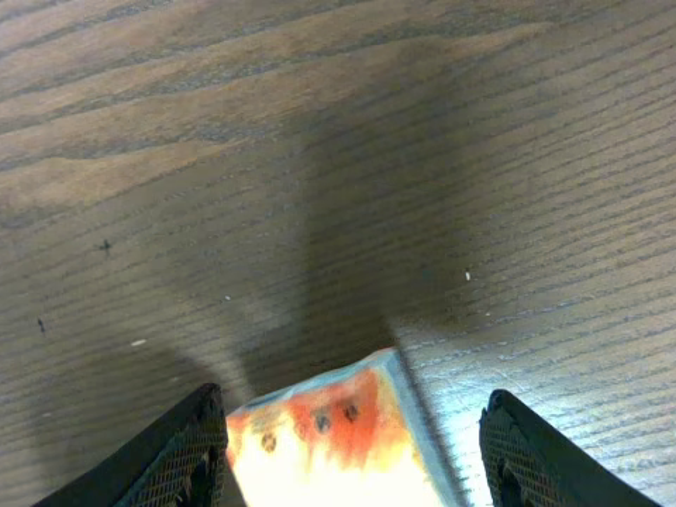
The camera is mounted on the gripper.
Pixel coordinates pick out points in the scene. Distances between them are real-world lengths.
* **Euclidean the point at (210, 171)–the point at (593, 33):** 0.128 meters.
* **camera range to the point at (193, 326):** 0.156 meters.
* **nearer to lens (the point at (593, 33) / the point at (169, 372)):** The point at (593, 33).
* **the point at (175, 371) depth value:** 0.157 meters.
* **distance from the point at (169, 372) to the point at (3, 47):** 0.132 meters.
